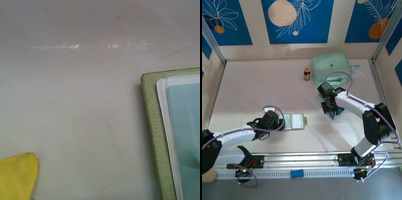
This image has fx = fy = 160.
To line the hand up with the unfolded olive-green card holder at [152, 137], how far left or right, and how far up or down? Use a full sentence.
Aligning the claw with the unfolded olive-green card holder at [152, 137] in the gripper frame takes 2.0 centimetres to the right and 0.7 centimetres up.
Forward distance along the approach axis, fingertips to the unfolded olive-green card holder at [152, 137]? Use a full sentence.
Along the tool axis, the unfolded olive-green card holder at [152, 137] sits beyond the tool tip by 1.2 centimetres.
